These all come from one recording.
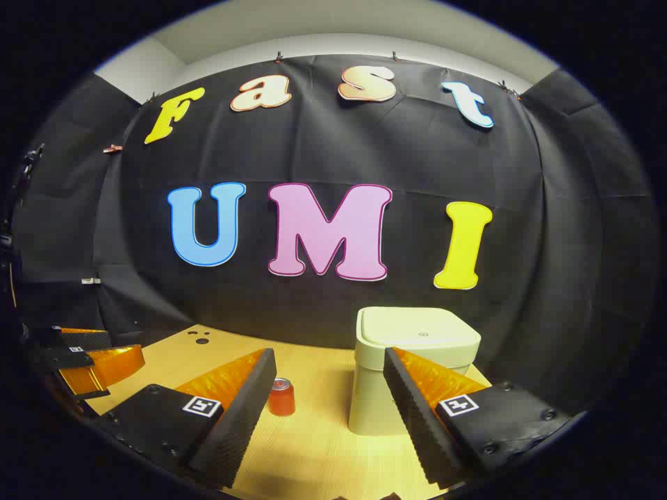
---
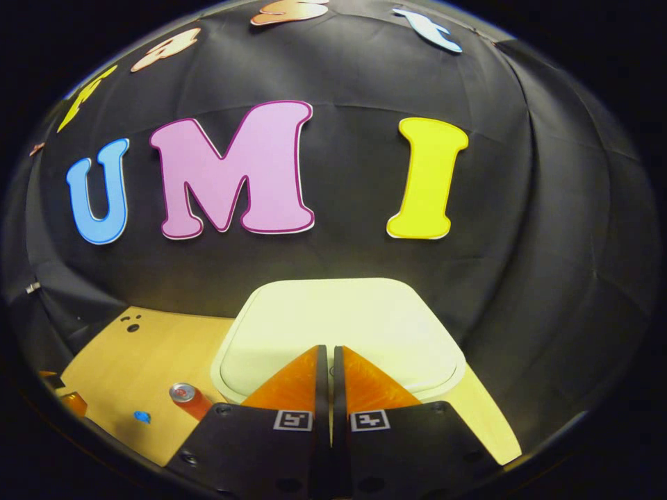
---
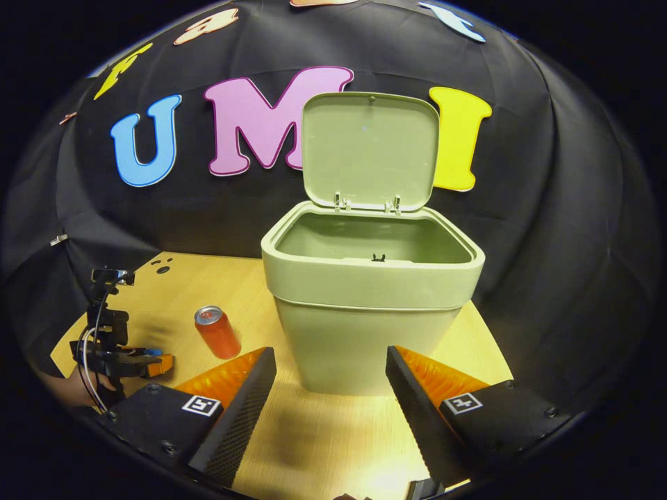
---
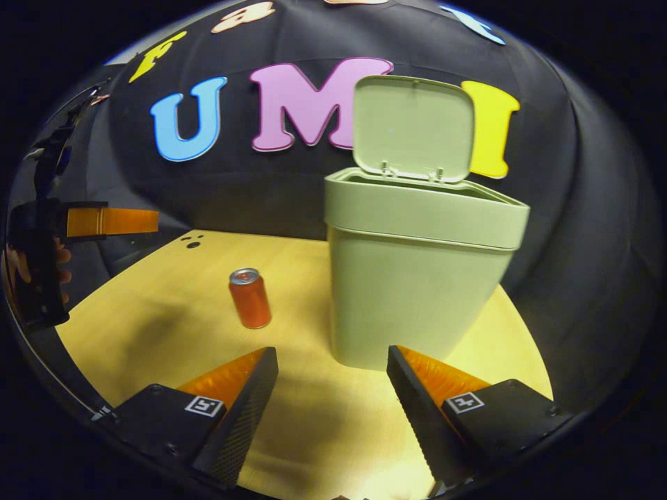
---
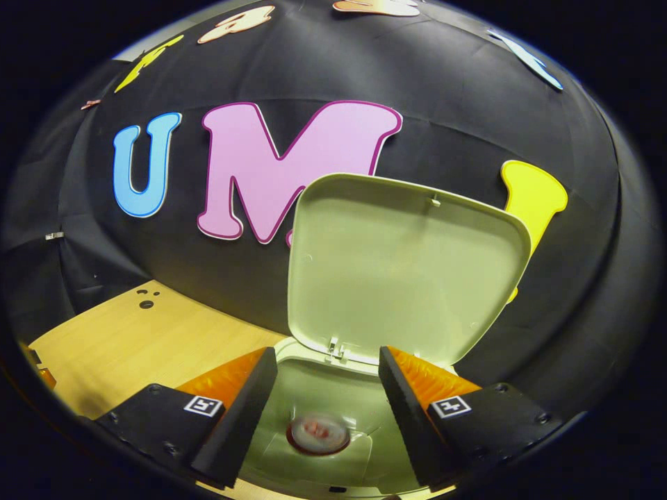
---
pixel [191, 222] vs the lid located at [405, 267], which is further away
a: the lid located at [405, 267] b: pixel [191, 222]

b

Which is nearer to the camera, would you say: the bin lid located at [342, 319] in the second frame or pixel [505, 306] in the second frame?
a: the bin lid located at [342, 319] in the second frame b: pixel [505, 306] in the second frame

a

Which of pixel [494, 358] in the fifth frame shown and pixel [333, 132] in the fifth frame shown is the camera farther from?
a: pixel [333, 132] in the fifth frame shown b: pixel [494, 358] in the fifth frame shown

b

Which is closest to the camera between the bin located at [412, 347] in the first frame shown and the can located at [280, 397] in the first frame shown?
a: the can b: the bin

b

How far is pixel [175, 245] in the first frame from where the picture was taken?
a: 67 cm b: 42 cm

a

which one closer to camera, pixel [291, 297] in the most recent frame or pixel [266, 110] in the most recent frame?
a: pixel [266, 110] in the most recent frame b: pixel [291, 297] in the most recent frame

b

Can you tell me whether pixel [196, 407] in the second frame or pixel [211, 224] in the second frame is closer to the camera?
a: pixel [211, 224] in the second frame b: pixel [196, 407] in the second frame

b

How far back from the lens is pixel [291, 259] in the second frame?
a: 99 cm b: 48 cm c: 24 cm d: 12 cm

b

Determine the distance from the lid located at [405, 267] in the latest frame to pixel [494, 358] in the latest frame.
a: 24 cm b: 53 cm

b

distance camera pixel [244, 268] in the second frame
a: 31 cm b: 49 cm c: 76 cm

b

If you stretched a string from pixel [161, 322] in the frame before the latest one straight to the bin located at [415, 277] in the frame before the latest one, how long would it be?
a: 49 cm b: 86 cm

a

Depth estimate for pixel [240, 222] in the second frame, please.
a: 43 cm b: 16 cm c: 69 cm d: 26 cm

a

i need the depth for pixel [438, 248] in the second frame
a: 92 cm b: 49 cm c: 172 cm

b

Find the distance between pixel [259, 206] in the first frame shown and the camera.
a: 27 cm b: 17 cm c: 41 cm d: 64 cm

d

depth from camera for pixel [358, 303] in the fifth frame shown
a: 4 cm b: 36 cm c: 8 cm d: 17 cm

d

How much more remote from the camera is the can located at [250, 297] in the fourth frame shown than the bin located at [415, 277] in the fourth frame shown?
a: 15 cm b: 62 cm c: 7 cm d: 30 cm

a

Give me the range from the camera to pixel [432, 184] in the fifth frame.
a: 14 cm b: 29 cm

b

